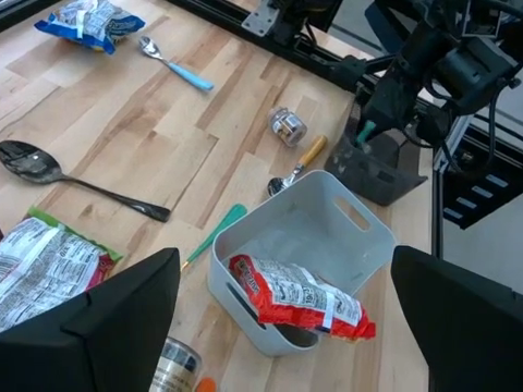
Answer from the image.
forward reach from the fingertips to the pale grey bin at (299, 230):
33.3 cm
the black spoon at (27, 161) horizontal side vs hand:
Left
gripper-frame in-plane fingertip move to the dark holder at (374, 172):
Right: 15.9 cm / down: 8.0 cm
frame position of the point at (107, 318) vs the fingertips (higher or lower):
Lower
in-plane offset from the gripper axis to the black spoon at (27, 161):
Left: 26.3 cm / down: 3.8 cm
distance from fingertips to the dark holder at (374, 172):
42.9 cm
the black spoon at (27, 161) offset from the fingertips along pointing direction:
28.2 cm
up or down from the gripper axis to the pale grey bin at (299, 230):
Down
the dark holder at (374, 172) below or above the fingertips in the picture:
Above
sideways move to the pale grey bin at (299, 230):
Right: 4.8 cm
